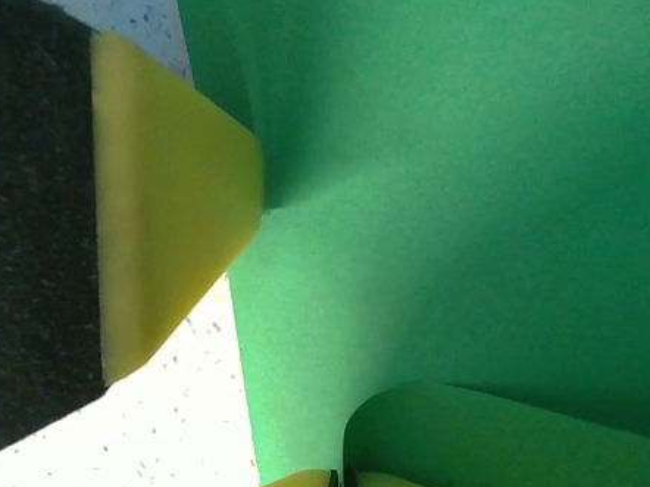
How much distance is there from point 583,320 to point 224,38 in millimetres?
69

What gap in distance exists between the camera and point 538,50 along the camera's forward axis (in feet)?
0.22

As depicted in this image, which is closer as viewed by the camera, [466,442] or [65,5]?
[466,442]

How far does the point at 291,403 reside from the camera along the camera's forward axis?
0.10m

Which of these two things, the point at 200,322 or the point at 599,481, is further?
the point at 200,322

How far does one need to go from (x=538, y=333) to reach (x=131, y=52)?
0.183ft

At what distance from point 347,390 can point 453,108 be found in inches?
1.79

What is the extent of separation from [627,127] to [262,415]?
74 mm

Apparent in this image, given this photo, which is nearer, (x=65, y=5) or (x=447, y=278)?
(x=447, y=278)

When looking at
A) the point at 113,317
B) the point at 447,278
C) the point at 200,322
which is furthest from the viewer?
the point at 200,322

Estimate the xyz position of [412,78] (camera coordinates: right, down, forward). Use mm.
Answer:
(12, -22, 77)

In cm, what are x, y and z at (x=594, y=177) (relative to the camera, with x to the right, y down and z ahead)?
(3.1, -0.7, 6.5)

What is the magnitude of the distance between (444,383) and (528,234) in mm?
24

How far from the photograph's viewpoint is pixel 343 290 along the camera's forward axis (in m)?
0.09

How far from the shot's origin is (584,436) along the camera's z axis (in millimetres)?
69

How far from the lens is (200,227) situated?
70 mm

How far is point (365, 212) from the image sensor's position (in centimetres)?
8.4

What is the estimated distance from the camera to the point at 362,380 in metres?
0.09

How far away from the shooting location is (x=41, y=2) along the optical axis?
4.9 cm

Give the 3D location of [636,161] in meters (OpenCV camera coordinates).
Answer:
(0.034, -0.009, 0.063)

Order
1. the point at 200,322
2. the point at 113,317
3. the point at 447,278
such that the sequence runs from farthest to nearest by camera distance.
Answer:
the point at 200,322, the point at 447,278, the point at 113,317

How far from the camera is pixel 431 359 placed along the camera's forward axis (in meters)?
0.08

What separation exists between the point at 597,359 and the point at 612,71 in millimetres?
33
